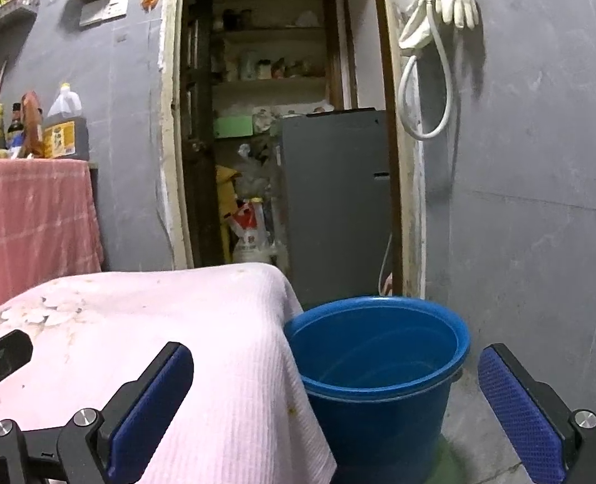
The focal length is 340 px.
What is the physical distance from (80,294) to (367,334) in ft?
1.585

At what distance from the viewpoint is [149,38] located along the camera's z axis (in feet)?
2.699

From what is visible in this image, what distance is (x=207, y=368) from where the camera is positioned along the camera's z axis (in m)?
0.253

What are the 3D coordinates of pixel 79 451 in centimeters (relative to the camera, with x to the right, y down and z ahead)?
(-5.0, 4.6, 5.4)

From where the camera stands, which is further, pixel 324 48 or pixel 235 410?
pixel 324 48

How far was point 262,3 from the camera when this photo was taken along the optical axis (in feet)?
6.434

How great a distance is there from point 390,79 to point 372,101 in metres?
0.739

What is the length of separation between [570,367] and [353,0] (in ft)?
6.985

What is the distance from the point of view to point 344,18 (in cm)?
190.3

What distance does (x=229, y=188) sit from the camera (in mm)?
1863

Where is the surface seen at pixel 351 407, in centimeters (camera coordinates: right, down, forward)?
(5.6, 18.1, 34.1)

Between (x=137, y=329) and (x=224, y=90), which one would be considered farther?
(x=224, y=90)

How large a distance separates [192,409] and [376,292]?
132.1cm

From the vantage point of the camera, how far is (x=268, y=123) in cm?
204.3

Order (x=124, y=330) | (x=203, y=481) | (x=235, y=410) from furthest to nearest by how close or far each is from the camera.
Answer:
(x=124, y=330)
(x=235, y=410)
(x=203, y=481)

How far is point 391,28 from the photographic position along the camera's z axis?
920mm

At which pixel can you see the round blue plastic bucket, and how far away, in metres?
(380,393), 0.326 metres

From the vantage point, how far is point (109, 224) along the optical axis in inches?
35.71
